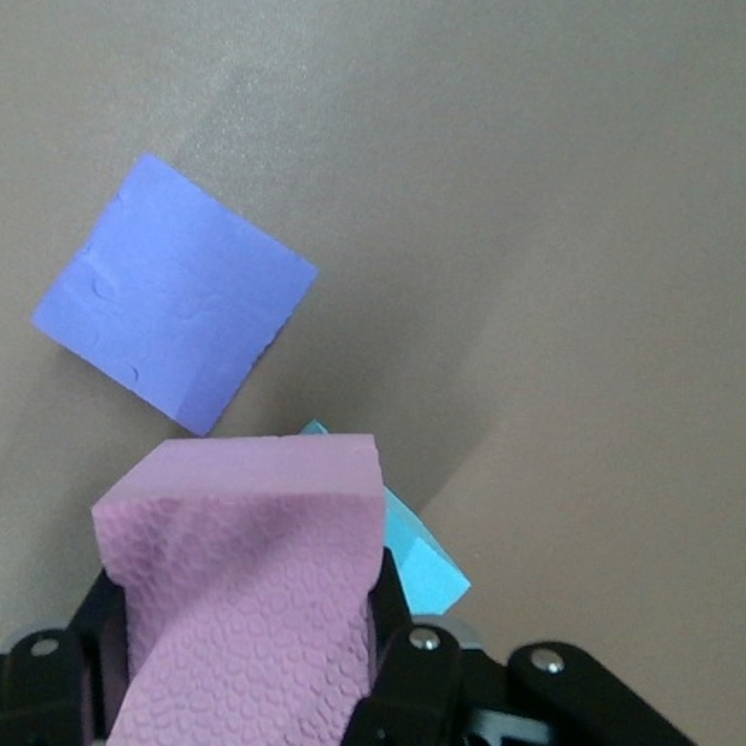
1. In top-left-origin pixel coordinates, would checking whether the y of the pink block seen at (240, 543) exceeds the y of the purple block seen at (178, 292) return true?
yes
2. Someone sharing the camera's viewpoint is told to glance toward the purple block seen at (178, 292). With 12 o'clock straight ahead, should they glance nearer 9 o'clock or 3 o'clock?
9 o'clock
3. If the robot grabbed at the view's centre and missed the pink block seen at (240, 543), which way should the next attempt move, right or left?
left
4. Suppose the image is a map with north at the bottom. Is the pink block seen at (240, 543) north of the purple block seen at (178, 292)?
yes
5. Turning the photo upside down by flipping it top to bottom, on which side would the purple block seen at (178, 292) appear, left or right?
left
